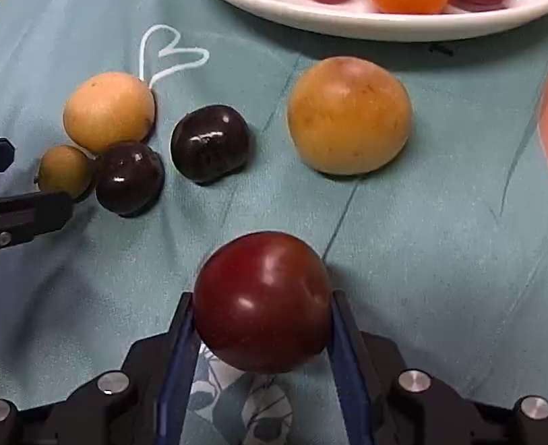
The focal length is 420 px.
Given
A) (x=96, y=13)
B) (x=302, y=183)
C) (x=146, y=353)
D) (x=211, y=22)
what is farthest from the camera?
(x=96, y=13)

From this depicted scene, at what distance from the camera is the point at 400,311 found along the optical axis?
0.135 meters

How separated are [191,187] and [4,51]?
22.7 centimetres

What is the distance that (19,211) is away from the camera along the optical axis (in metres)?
0.137

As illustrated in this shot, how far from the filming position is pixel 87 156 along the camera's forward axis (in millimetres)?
180

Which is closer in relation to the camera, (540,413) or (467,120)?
(540,413)

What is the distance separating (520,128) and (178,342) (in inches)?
5.96

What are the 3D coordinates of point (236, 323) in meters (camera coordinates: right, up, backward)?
(-0.009, -0.025, -0.100)

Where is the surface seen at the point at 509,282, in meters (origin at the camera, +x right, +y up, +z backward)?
(0.083, -0.022, -0.129)

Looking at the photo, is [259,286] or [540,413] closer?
[540,413]

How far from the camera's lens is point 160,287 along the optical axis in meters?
0.156

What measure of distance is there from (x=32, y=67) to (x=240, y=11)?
15.0 centimetres

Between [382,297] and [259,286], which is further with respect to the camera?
[382,297]

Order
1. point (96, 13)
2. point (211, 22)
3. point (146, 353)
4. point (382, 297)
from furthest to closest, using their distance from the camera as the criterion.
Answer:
1. point (96, 13)
2. point (211, 22)
3. point (382, 297)
4. point (146, 353)

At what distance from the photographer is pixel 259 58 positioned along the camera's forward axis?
0.620ft

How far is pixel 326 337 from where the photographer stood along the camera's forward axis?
0.348 feet

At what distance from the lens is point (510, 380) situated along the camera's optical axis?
117 mm

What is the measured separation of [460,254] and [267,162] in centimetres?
8.3

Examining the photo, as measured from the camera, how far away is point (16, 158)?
0.202m

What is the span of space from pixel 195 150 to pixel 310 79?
0.052m

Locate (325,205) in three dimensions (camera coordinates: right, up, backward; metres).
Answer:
(0.019, 0.006, -0.155)

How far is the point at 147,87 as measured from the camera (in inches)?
7.20

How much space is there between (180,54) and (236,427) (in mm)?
178
